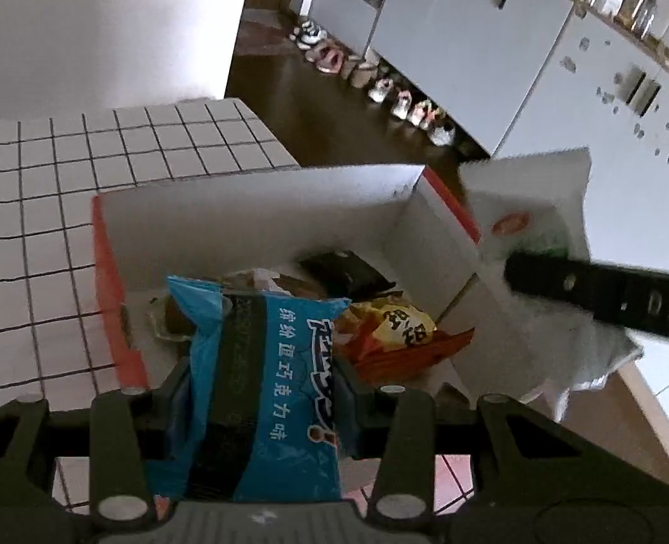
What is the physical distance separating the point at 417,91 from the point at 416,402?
8.304 ft

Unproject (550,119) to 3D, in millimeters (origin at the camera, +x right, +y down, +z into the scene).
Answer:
(904, -605, 1734)

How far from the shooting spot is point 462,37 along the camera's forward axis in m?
1.961

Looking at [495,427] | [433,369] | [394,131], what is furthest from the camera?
[394,131]

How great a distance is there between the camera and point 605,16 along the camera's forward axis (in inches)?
56.04

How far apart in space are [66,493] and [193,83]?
1.236m

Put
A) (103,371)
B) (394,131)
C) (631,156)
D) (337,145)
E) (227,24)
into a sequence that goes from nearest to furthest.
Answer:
(103,371) → (227,24) → (631,156) → (337,145) → (394,131)

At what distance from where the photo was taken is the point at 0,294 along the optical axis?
1.031ft

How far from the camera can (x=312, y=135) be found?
204.3 cm

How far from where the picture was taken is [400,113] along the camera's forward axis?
7.726 feet

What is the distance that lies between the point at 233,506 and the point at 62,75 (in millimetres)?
1268

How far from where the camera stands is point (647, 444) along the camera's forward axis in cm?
152.6

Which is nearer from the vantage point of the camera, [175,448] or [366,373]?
[175,448]

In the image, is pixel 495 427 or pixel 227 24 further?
pixel 227 24

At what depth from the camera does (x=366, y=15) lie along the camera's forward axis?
2432mm

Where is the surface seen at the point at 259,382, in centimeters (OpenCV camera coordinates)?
(-2.1, 3.1, 13.1)

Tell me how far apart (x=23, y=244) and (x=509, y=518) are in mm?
421

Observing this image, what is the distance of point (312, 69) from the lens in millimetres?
2491

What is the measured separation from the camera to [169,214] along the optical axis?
320 millimetres

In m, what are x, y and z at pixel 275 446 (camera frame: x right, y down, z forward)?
(-0.015, 0.047, 0.121)

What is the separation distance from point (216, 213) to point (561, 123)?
178.3 centimetres

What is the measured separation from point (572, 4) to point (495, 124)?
661mm

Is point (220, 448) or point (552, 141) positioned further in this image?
point (552, 141)
